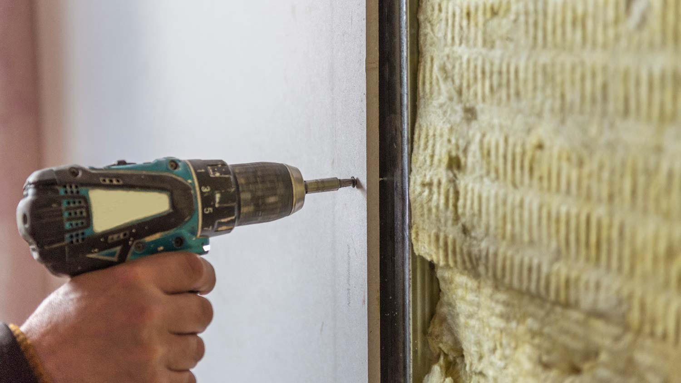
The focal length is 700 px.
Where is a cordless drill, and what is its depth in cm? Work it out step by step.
Location: (152, 208)
Endpoints: (19, 225), (354, 179)
Span in the image = sqrt((354 - 19)**2 + (225 - 179)**2) = 338 px
Actual span ~ 23.0 cm
Depth = focal length * actual span / span in the image = 700 * 23.0 / 338 = 47.6 cm
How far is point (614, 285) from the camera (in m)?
0.378
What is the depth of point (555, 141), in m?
0.401
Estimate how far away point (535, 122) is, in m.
0.414
